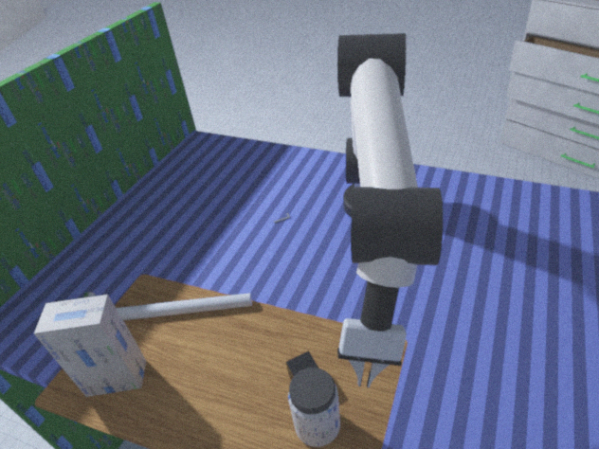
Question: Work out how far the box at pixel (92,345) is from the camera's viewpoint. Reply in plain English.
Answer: From the lens, the box at pixel (92,345) is about 0.697 m away.

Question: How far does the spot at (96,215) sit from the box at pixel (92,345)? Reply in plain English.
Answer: The straight-line distance between the box at pixel (92,345) and the spot at (96,215) is 0.530 m.

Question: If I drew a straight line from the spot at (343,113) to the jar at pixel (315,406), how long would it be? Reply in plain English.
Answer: Straight-line distance, the spot at (343,113) to the jar at pixel (315,406): 2.434 m.

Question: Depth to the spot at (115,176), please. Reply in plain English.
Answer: From the viewpoint of this photo, the spot at (115,176) is 1.182 m away.

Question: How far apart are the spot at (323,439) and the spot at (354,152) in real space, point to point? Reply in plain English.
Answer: Measured in 3D, the distance from the spot at (323,439) to the spot at (354,152) is 0.555 m.

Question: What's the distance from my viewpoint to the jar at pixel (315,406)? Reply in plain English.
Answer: The depth of the jar at pixel (315,406) is 0.608 m.

